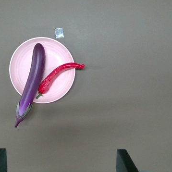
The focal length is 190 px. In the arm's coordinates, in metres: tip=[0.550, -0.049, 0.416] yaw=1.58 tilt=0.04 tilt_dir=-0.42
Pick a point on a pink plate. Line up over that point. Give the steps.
Pink plate: at (62, 55)
Where the gripper would land: (73, 85)
Error right in the picture ~ -0.030 m
Error up in the picture ~ 0.093 m
Picture right, in the arm's axes = (cos(yaw), sin(yaw)) = (cos(1.58), sin(1.58)) = (-0.009, 1.000)
Picture up, in the arm's axes = (-sin(yaw), cos(yaw)) = (-1.000, -0.009)
Move = error right * picture right + error up * picture up = -0.030 * (-0.009, 1.000) + 0.093 * (-1.000, -0.009) = (-0.093, -0.031) m
New position = tip + move = (0.550, -0.049) + (-0.093, -0.031) = (0.457, -0.080) m
Distance to move = sqrt((-0.093)**2 + (-0.031)**2) = 0.098 m
Lined up to begin with (within 0.02 m)? 0.098 >= 0.02, so no
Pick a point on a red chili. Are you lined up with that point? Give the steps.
Red chili: at (58, 73)
Where the gripper would land: (73, 85)
Error right in the picture ~ -0.043 m
Error up in the picture ~ 0.041 m
Picture right, in the arm's axes = (cos(yaw), sin(yaw)) = (cos(1.58), sin(1.58)) = (-0.009, 1.000)
Picture up, in the arm's axes = (-sin(yaw), cos(yaw)) = (-1.000, -0.009)
Move = error right * picture right + error up * picture up = -0.043 * (-0.009, 1.000) + 0.041 * (-1.000, -0.009) = (-0.041, -0.043) m
New position = tip + move = (0.550, -0.049) + (-0.041, -0.043) = (0.509, -0.092) m
Distance to move = sqrt((-0.041)**2 + (-0.043)**2) = 0.059 m
Lined up (within 0.02 m)? 0.059 >= 0.02, so no
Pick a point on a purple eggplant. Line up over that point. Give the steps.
Purple eggplant: at (30, 85)
Where the gripper would land: (73, 85)
Error right in the picture ~ -0.121 m
Error up in the picture ~ 0.009 m
Picture right, in the arm's axes = (cos(yaw), sin(yaw)) = (cos(1.58), sin(1.58)) = (-0.009, 1.000)
Picture up, in the arm's axes = (-sin(yaw), cos(yaw)) = (-1.000, -0.009)
Move = error right * picture right + error up * picture up = -0.121 * (-0.009, 1.000) + 0.009 * (-1.000, -0.009) = (-0.008, -0.121) m
New position = tip + move = (0.550, -0.049) + (-0.008, -0.121) = (0.542, -0.170) m
Distance to move = sqrt((-0.008)**2 + (-0.121)**2) = 0.121 m
Lined up to begin with (within 0.02 m)? 0.121 >= 0.02, so no
